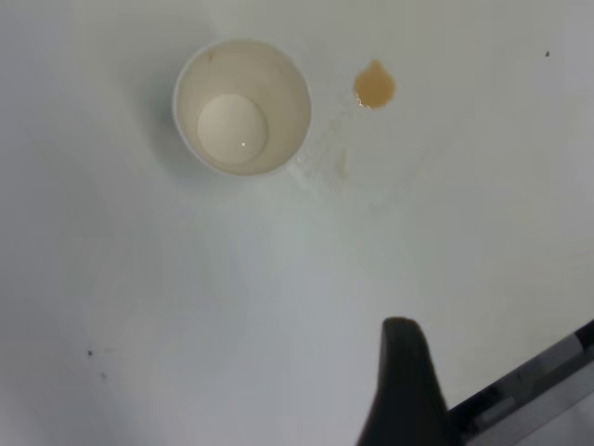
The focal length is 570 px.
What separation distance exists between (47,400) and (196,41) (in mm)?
318

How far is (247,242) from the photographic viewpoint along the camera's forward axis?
1.608ft

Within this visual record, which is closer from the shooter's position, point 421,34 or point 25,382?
point 25,382

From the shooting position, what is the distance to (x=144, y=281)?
474mm

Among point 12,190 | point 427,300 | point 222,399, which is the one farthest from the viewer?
point 427,300

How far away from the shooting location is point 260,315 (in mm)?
493

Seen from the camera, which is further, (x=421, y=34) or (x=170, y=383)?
(x=421, y=34)

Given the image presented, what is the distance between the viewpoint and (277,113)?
0.48 metres

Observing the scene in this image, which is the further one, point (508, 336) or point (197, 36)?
point (508, 336)

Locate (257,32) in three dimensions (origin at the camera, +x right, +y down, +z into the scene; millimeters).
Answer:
(-39, -169, 489)

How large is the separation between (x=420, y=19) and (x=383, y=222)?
0.19m

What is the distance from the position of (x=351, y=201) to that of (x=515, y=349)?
21.3 cm

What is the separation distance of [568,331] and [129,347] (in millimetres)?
407

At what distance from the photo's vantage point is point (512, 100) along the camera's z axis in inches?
21.14

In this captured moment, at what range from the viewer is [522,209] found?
54.1 cm

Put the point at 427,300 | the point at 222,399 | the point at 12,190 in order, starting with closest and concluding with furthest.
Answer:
1. the point at 12,190
2. the point at 222,399
3. the point at 427,300

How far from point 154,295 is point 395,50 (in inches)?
11.88

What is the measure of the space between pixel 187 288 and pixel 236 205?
8.1 centimetres

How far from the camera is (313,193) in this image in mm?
501

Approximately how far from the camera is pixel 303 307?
500mm

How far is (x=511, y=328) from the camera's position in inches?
21.27

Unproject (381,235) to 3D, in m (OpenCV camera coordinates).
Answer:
(0.071, 0.005, 0.513)

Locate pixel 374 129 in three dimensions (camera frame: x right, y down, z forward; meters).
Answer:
(0.064, -0.090, 0.511)
